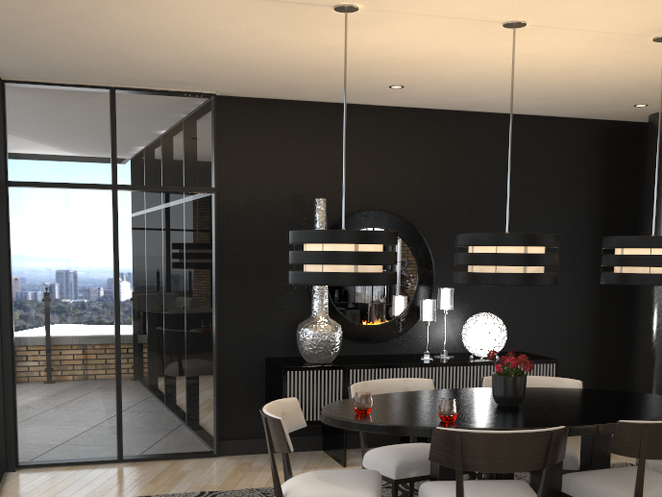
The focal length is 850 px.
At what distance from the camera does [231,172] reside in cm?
652

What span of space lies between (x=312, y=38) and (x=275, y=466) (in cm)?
235

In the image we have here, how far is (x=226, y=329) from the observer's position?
6.49m

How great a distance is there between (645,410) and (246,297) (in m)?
3.18

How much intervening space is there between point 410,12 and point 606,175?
3.74 metres

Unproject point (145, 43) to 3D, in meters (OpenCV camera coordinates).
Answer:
(-1.05, -1.14, 4.98)

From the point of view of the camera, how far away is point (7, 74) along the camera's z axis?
19.2 ft

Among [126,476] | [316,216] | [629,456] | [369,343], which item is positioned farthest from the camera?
[369,343]

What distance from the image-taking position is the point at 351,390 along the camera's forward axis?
493 cm

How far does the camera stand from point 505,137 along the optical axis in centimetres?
719

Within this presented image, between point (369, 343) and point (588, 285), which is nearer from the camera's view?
point (369, 343)

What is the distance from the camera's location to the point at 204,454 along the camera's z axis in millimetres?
6381

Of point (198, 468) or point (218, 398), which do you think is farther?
point (218, 398)

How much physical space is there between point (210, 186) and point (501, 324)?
8.05 ft

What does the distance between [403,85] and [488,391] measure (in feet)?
7.55

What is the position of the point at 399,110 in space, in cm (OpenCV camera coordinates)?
(54, -108, 692)

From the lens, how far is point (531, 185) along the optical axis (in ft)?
23.8

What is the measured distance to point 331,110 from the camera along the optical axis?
6.75m

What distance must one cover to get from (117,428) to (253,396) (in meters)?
1.06

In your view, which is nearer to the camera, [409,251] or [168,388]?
[168,388]

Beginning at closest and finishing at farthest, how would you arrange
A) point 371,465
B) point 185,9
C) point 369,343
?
point 185,9 < point 371,465 < point 369,343

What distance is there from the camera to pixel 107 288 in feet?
20.4

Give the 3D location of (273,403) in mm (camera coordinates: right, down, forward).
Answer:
(-298, 794, 4308)
